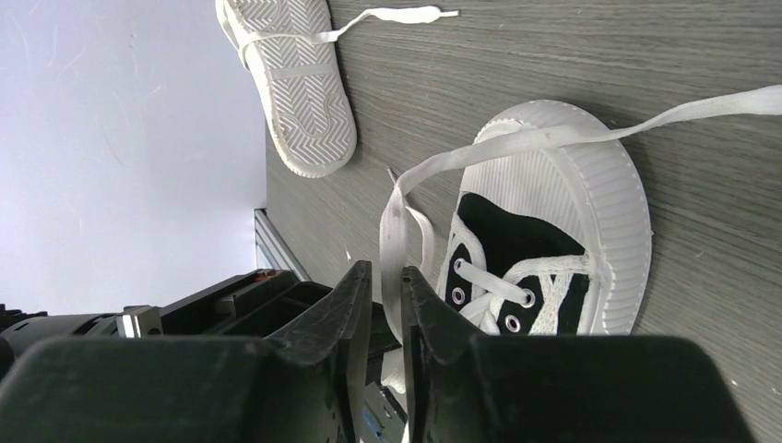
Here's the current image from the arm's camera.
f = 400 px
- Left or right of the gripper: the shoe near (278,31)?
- left
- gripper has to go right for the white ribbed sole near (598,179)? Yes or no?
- yes
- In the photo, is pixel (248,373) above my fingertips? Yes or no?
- no
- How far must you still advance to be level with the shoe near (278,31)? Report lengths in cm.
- approx. 28.9 centimeters
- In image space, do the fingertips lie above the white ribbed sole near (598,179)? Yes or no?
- no
